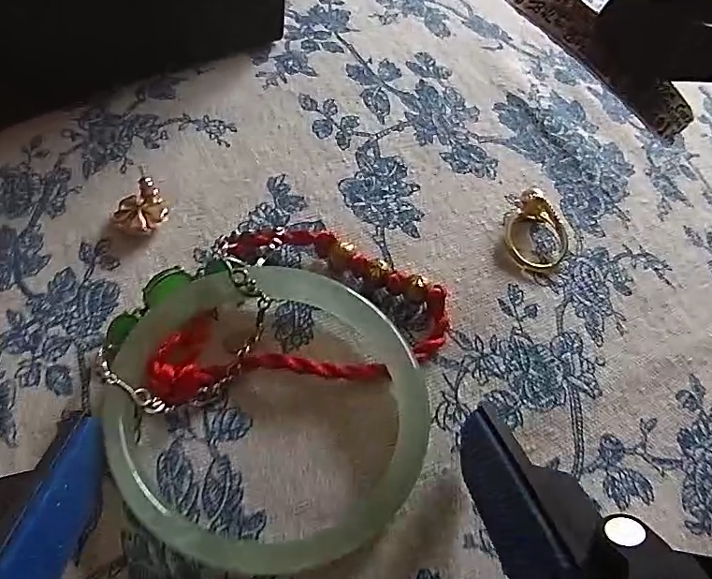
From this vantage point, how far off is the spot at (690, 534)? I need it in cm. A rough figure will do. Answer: approx. 12 cm
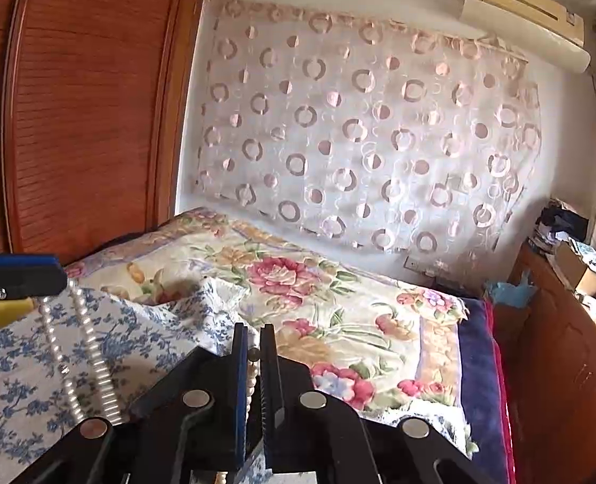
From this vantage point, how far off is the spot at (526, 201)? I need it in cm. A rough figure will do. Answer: approx. 172 cm
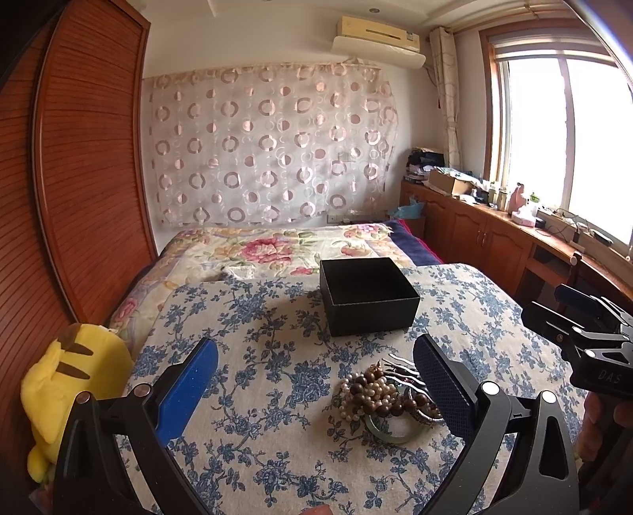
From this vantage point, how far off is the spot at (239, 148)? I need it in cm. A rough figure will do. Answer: approx. 181 cm
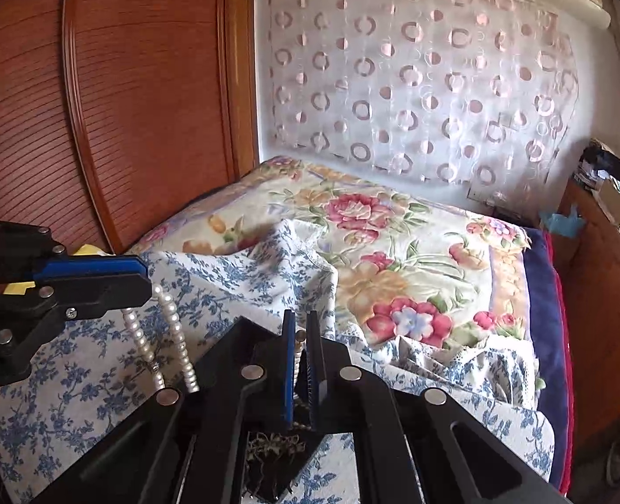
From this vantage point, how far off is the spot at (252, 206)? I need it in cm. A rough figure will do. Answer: approx. 103 cm
